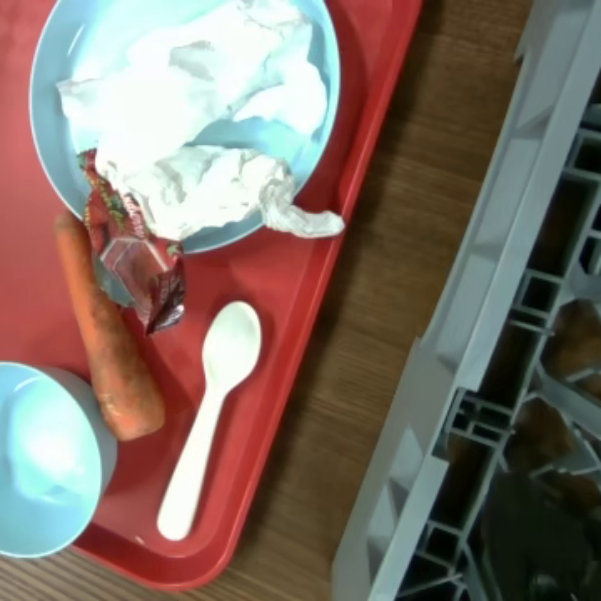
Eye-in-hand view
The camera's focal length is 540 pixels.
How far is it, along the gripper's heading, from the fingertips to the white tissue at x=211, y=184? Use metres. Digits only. 0.213
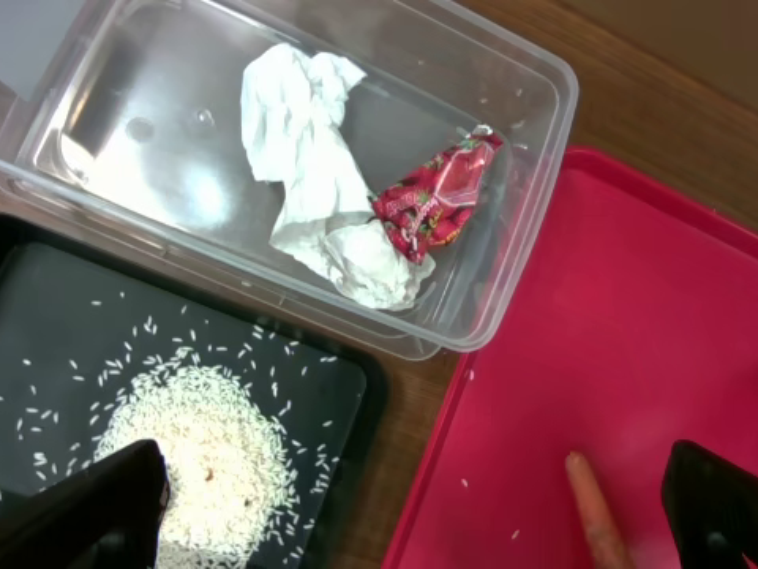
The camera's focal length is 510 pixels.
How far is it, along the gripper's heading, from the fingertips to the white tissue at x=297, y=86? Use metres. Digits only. 0.287
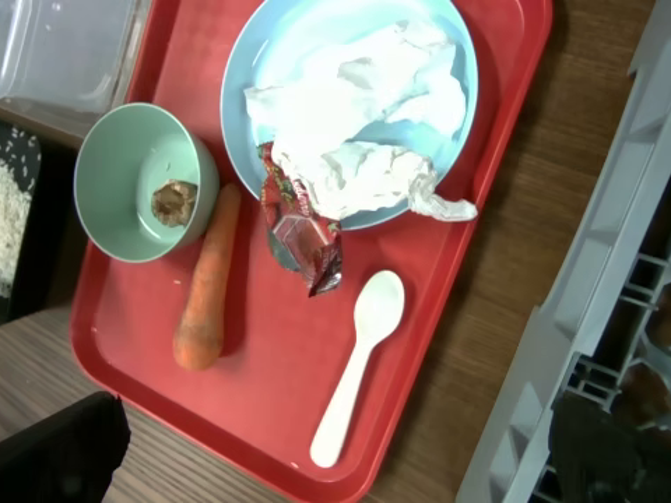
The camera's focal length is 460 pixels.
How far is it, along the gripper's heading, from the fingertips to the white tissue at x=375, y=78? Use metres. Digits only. 0.232
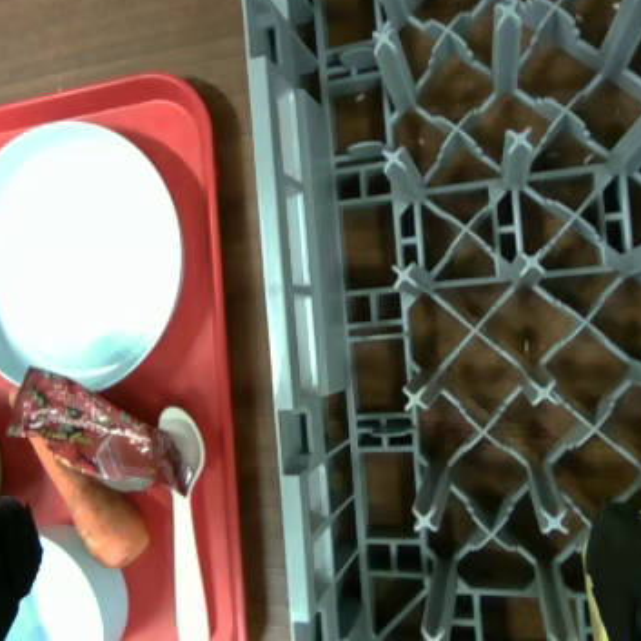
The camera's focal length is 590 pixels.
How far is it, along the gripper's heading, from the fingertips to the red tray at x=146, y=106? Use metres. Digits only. 0.346
